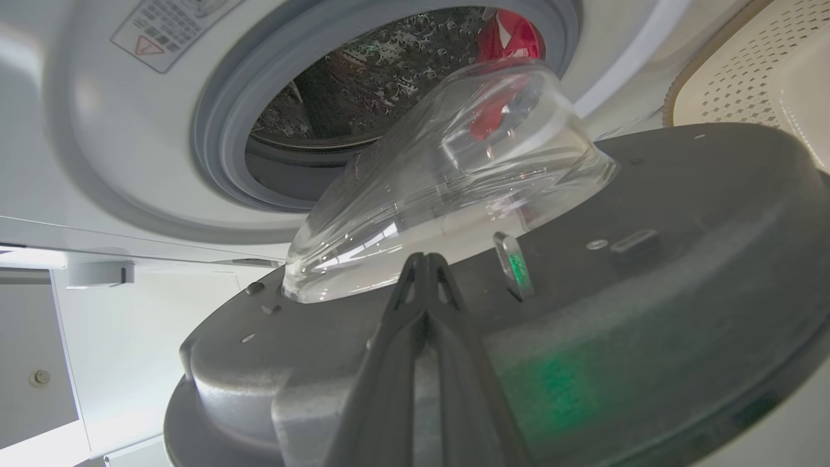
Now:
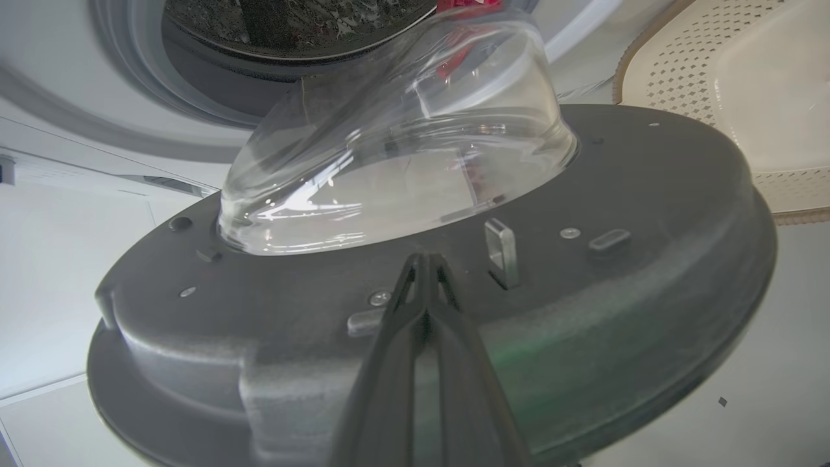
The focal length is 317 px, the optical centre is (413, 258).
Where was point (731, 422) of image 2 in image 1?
out of view
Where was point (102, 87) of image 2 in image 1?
[192, 196]
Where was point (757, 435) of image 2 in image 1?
out of view
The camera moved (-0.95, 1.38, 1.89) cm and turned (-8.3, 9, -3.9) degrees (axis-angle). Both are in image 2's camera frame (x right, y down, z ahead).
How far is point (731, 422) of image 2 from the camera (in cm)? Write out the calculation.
In image 1: out of view, so can't triangulate
Estimated depth ≈ 43.3 cm
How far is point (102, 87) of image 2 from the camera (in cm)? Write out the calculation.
In image 1: (192, 196)
Lens distortion: too large to triangulate
Estimated depth ≈ 20.6 cm
